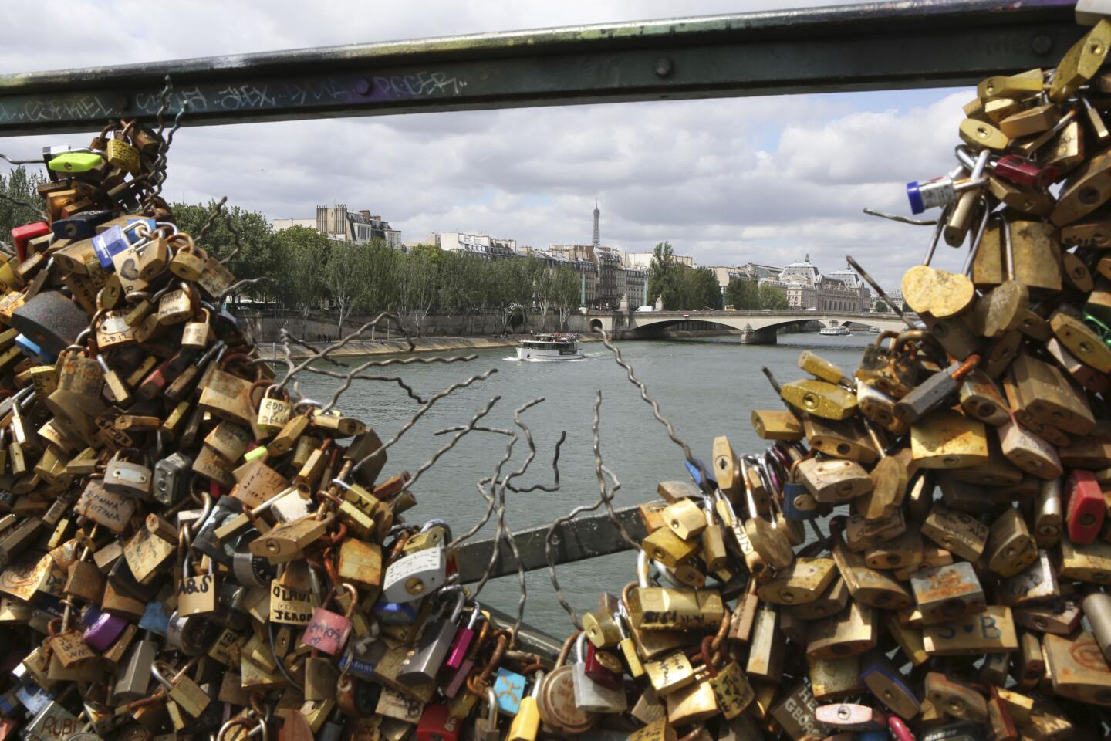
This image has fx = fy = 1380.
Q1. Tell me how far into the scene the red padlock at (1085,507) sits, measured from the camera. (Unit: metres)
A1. Roughly 0.933 m from the viewpoint.

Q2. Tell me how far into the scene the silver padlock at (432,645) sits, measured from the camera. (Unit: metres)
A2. Roughly 1.115 m from the viewpoint.

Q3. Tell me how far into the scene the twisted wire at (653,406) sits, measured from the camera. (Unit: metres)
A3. Roughly 1.134 m from the viewpoint.

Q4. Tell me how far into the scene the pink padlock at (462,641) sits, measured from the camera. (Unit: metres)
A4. Roughly 1.125 m from the viewpoint.

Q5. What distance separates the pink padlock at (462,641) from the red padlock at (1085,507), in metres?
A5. About 0.490 m.

